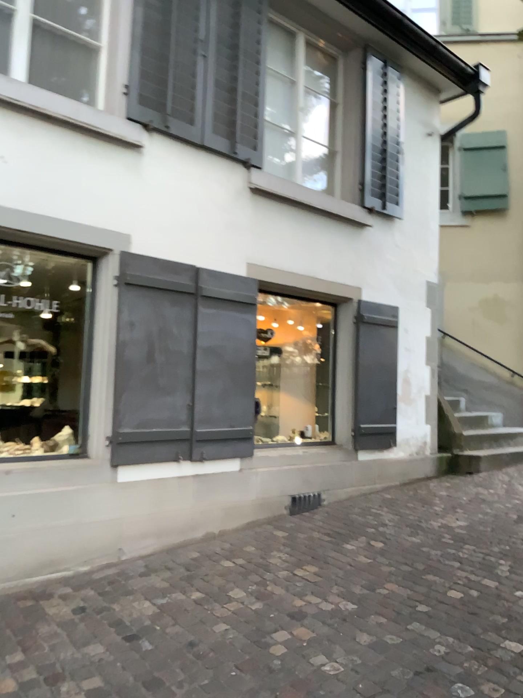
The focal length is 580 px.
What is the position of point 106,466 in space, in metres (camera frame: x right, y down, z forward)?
(-1.02, 0.82, 3.86)

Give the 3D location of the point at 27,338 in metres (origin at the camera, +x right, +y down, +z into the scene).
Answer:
(-1.58, -0.02, 3.95)

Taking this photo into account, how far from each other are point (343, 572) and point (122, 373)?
193cm

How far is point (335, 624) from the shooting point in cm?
301

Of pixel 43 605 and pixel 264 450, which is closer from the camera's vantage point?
pixel 43 605

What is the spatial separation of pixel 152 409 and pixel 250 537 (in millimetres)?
1203

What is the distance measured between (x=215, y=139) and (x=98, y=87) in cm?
92

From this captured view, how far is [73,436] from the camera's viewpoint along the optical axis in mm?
3967

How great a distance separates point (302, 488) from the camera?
498 centimetres

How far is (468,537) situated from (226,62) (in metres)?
4.10

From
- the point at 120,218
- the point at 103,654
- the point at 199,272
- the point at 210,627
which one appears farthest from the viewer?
the point at 199,272

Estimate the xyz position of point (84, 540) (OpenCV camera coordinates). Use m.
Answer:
(-1.12, 1.26, 3.72)

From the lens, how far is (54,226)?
12.1ft

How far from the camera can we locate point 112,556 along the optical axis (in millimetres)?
3852

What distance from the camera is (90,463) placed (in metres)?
3.79

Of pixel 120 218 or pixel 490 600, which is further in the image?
pixel 120 218

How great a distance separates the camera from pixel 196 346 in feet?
14.3

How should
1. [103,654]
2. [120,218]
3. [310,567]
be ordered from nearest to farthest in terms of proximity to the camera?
[103,654], [310,567], [120,218]

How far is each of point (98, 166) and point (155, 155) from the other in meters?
0.48

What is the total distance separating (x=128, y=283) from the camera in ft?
13.2

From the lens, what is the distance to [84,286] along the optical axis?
4.10 m

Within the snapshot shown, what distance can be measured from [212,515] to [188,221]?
2.23 m
